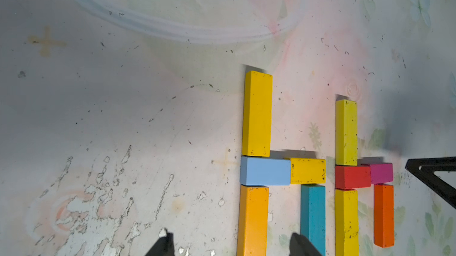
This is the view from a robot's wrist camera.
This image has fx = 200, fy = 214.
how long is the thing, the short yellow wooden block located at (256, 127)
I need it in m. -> Approximately 0.089 metres.
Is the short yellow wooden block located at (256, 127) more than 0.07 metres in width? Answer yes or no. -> No.
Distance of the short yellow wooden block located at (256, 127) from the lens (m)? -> Approximately 0.225 metres.
